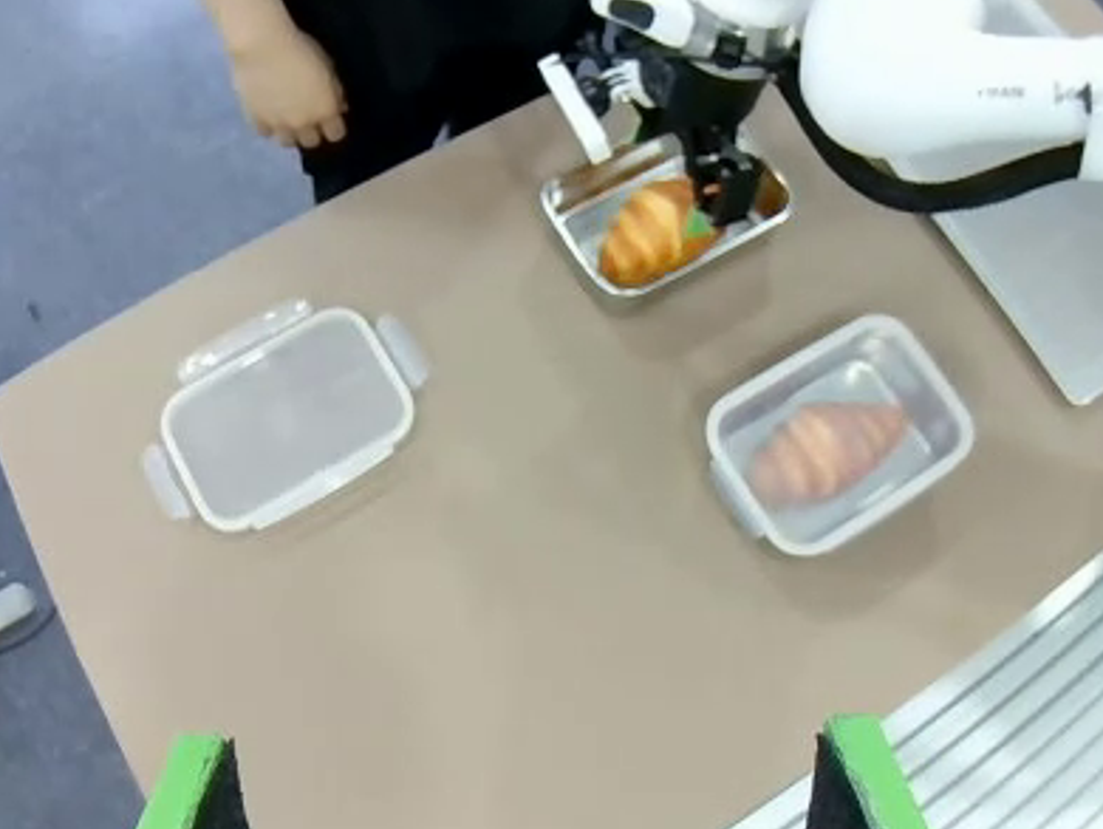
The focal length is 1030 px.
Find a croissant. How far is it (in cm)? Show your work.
Position in the image: (827, 445)
Endpoints: (801, 411), (849, 484)
Span in the image = √((849 − 801)² + (484 − 411)²) = 87 px
Real span ≈ 6.7 cm
Depth = focal length × real span / span in the image = 1030 × 6.7 / 87 = 79.3 cm
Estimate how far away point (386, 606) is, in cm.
75.2
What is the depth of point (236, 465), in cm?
78.0
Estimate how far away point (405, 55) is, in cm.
84.2
